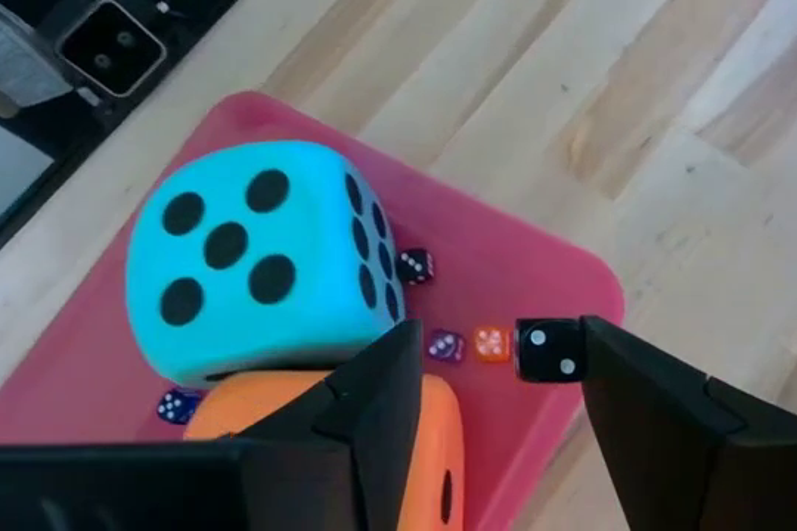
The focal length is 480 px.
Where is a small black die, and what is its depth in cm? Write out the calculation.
Pixel: (549, 338)
Opposite edges: (515, 350), (585, 350)
Apparent size = 585 - 515 = 70 px
Actual size ~ 1.4 cm
Depth = focal length * actual size / apparent size = 480 * 1.4 / 70 = 9.6 cm
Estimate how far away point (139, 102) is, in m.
0.301
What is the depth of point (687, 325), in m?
0.206
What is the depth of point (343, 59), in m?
0.283
